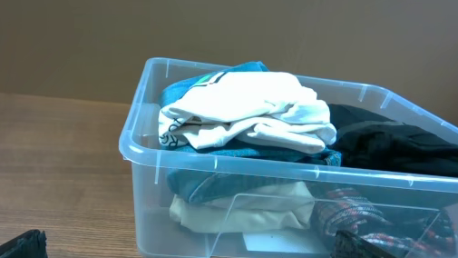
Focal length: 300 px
The along-axis distance from the fingertips to the container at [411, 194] works out to 0.125 m.
To grasp the container, the jaws have to slide right.
